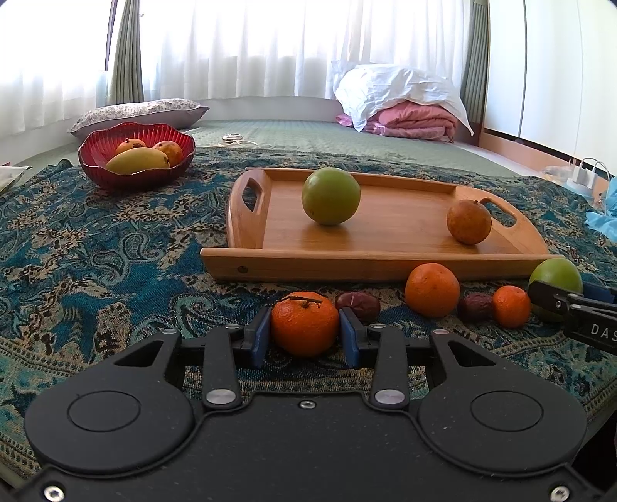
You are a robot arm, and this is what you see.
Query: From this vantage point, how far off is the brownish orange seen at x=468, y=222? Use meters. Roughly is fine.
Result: 0.26 m
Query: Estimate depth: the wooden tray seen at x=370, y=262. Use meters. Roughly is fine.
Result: 0.21 m
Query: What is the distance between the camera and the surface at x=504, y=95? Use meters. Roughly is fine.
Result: 1.21 m
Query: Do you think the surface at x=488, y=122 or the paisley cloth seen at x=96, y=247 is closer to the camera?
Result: The paisley cloth seen at x=96, y=247
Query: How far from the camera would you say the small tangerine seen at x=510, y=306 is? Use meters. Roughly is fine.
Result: 0.17 m
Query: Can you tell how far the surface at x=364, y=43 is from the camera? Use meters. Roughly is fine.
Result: 1.40 m
